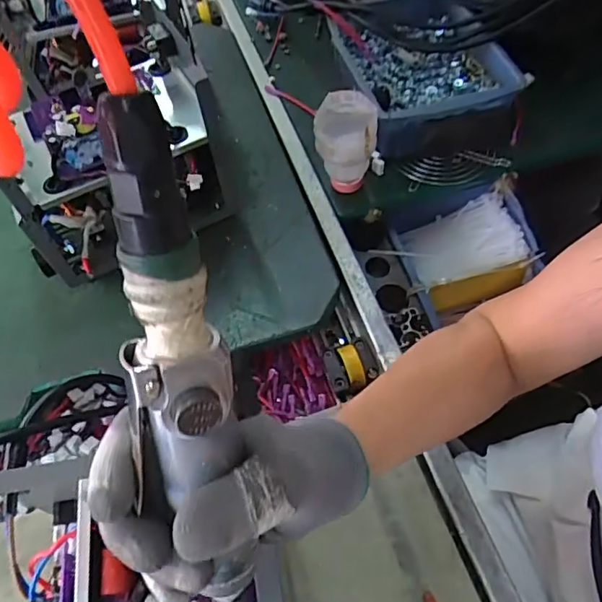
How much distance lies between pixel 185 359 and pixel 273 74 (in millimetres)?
692

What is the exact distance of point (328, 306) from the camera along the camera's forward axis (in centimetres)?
57.3

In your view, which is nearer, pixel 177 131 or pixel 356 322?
pixel 177 131

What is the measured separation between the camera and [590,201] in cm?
94.9

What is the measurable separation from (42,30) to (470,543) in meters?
0.719

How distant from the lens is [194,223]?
2.056 feet

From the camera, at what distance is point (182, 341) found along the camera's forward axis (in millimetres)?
198

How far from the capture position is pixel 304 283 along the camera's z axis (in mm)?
592

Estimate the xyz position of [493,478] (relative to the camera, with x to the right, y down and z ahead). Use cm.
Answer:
(20.5, 18.9, 57.5)

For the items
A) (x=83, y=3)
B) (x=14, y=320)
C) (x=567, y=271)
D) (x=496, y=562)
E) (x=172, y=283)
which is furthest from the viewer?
(x=14, y=320)

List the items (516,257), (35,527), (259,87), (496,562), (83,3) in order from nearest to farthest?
(83,3) → (496,562) → (35,527) → (516,257) → (259,87)

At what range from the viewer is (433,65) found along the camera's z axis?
69.7cm

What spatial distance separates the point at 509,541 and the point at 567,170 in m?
0.600

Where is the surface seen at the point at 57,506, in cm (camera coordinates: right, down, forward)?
(-19.1, 16.1, 42.4)

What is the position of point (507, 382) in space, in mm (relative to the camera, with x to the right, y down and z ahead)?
(151, 60, 396)

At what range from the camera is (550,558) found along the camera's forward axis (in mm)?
507

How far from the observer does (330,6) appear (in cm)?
72.7

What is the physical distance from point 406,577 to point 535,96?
65.3 cm

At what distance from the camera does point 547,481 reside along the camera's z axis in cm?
54.3

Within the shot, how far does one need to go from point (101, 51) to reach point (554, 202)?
93.9 cm

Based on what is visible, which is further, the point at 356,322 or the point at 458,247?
the point at 458,247

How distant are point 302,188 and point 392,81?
0.182 meters

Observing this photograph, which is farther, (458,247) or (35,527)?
(458,247)
